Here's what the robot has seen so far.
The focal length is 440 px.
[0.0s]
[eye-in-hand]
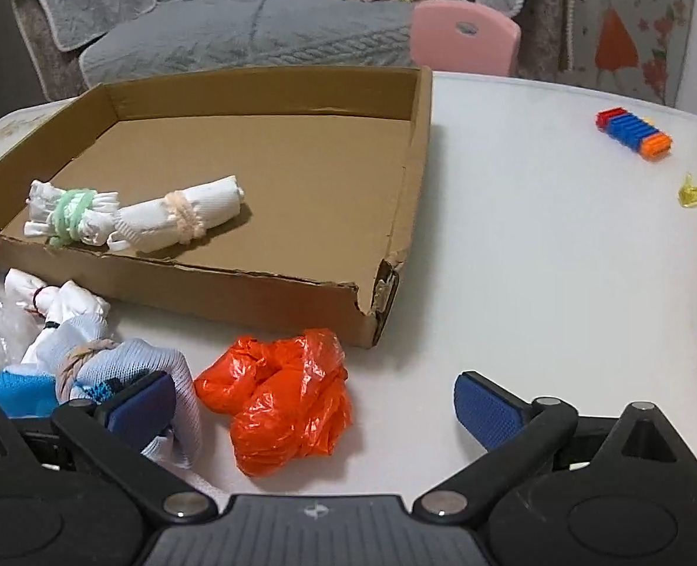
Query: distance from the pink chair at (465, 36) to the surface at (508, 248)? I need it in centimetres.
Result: 65.9
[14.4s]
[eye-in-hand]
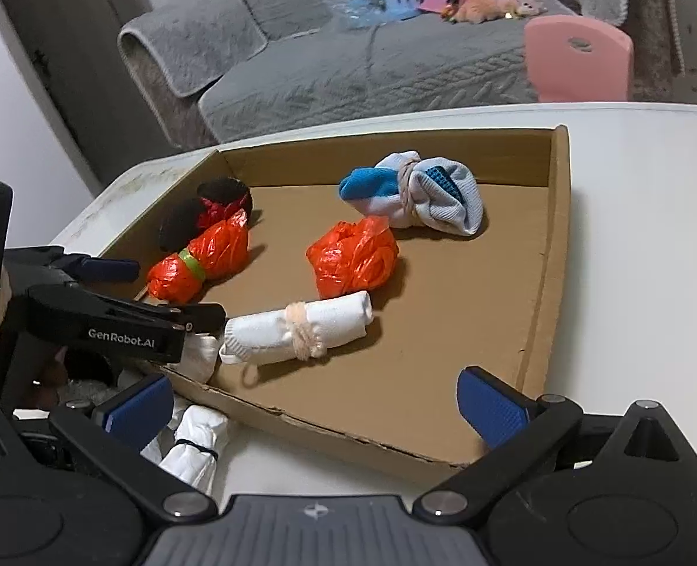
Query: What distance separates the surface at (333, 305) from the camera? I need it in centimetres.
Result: 22.4
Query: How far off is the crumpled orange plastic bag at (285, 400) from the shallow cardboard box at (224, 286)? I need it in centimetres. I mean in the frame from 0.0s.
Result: 5.3
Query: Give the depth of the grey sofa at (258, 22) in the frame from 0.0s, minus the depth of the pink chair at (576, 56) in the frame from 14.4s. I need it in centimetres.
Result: 33.1
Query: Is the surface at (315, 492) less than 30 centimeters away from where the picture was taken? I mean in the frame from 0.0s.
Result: yes
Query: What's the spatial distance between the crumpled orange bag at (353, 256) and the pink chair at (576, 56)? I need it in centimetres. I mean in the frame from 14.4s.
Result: 70.2
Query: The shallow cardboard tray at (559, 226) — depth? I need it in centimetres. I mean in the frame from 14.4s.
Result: 18.7
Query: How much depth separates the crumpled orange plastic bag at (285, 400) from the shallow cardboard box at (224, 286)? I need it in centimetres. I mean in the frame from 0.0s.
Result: 2.8
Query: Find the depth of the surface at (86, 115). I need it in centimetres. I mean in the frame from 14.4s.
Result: 204.7
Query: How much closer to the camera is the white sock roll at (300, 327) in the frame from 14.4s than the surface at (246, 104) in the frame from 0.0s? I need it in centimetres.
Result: 12.9
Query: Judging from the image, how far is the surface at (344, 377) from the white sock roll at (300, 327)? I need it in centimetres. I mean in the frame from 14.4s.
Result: 3.4
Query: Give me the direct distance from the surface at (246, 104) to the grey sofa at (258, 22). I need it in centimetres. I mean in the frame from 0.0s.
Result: 82.5
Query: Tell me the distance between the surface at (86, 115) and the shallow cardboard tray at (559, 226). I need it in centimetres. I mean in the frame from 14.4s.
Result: 262.2
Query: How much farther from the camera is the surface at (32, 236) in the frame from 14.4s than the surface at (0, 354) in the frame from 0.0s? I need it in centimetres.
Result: 109.9
